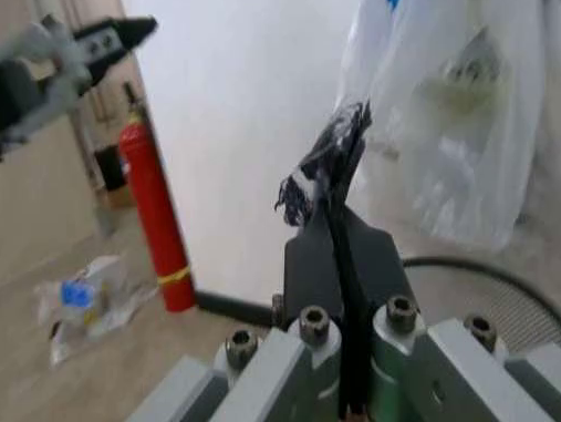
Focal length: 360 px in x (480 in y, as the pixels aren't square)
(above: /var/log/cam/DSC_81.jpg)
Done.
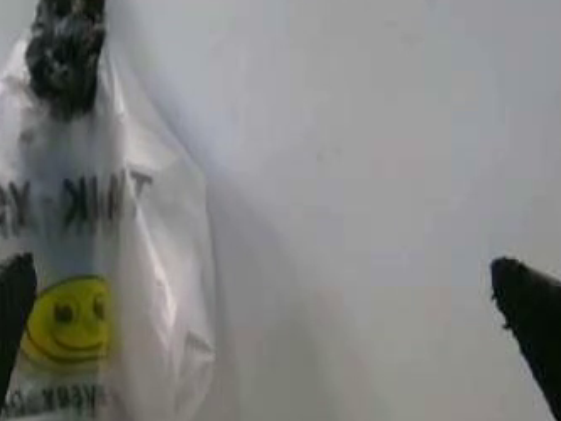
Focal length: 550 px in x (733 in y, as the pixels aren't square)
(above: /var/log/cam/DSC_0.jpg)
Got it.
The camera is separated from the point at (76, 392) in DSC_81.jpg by 94.4cm.
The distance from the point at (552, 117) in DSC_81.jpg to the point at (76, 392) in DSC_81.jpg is 109.0cm.
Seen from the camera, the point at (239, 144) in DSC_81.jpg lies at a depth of 77.4cm.
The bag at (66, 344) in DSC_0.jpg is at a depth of 47.0cm.
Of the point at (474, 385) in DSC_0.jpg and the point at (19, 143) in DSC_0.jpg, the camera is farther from the point at (474, 385) in DSC_0.jpg.
